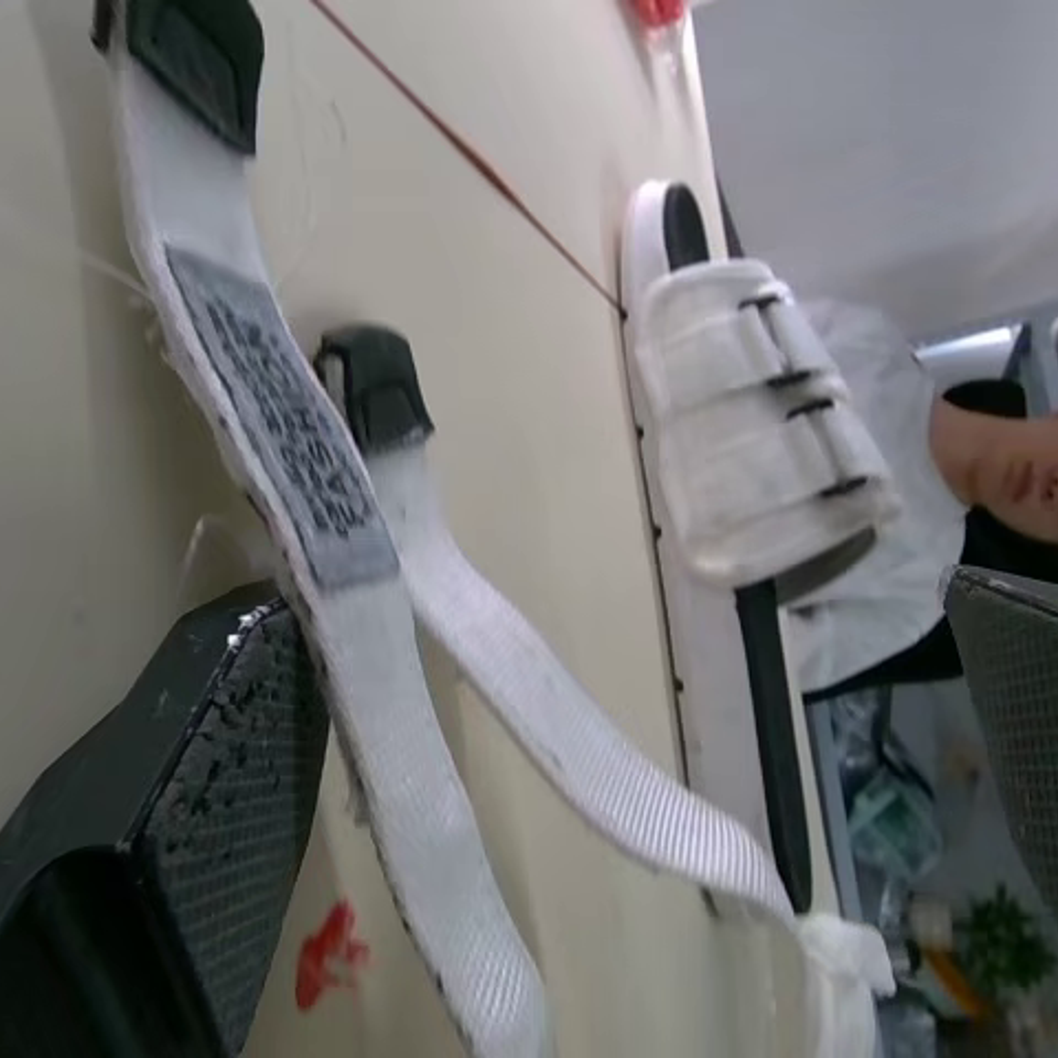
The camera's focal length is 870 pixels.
est. length of the grey label at x=303, y=441 (millimeters):
38
camera-to-grey label at x=303, y=441 distance (millimeters):
90
